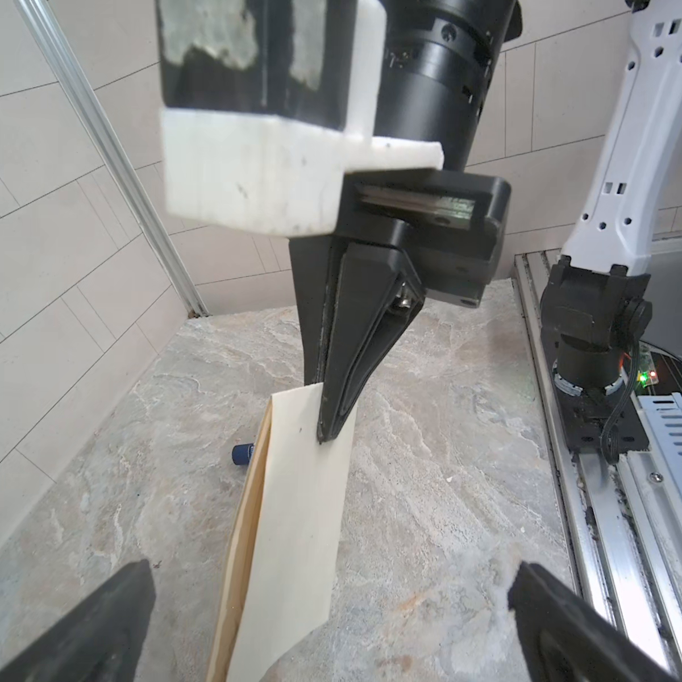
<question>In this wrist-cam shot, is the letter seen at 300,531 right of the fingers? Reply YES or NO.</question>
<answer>NO</answer>
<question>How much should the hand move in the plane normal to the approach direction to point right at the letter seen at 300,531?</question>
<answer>0.5 inches left, 2.0 inches down</answer>
